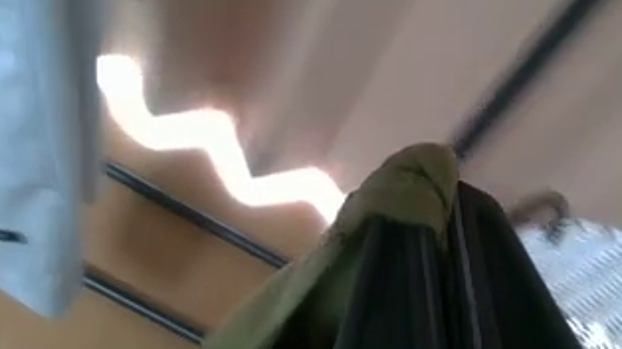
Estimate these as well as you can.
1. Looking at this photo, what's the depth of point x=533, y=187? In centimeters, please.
76.4
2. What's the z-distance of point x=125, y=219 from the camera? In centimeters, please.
85.7
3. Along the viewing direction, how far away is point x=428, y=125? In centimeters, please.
75.0
